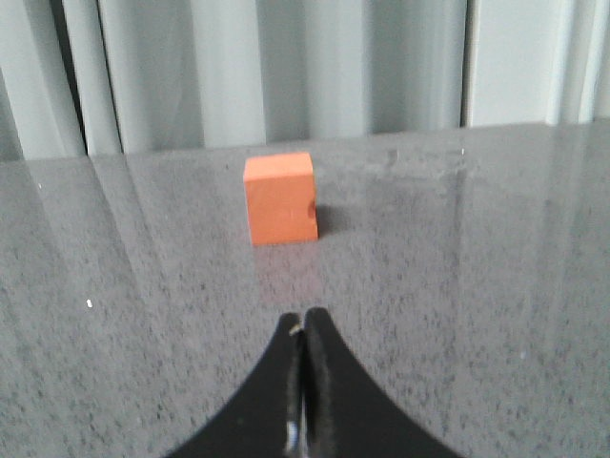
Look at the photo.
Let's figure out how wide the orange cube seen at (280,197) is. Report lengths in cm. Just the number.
5.9
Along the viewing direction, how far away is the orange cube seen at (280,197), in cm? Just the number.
39.8
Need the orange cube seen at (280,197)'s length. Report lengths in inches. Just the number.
3.3
